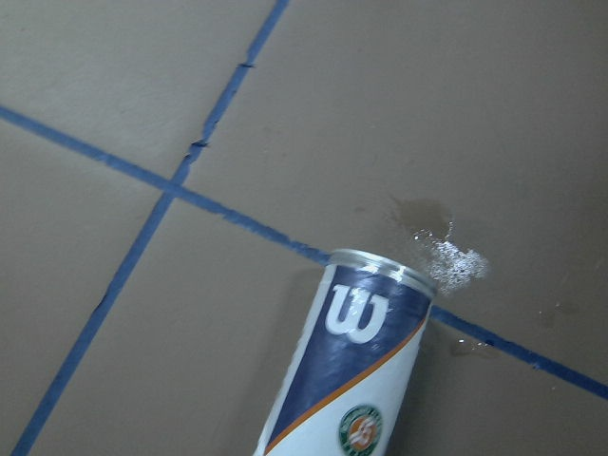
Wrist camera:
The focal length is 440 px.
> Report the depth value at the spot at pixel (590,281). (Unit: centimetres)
35.2 centimetres.
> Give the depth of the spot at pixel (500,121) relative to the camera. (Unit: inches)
Depth: 15.1 inches.
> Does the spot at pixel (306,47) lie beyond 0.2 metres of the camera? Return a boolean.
true
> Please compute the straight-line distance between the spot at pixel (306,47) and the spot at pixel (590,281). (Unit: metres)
Approximately 0.306 metres.
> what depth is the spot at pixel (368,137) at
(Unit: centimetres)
It's 37.2 centimetres away.
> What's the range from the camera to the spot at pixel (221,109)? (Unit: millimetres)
Its depth is about 369 millimetres.
